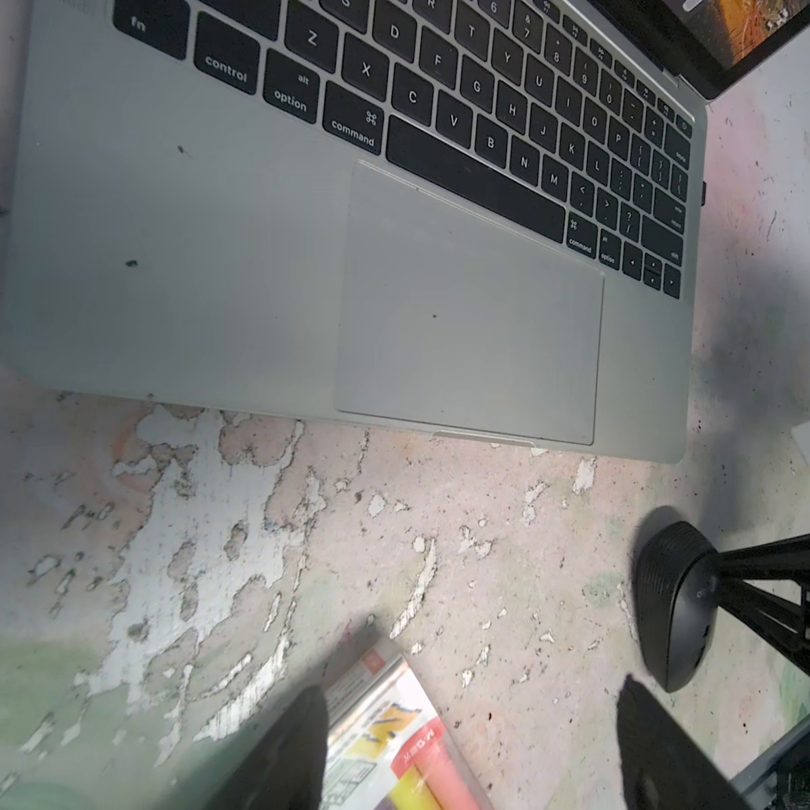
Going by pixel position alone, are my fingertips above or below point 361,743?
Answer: Above
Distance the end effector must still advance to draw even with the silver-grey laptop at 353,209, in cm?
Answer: 11.3 centimetres
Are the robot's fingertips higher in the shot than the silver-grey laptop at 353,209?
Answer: Nope
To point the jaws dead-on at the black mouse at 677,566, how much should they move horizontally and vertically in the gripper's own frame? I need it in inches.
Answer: Right 4.6 inches, then down 3.6 inches
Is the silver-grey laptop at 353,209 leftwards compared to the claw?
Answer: Yep
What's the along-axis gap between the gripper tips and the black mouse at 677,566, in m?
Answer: 0.137 metres
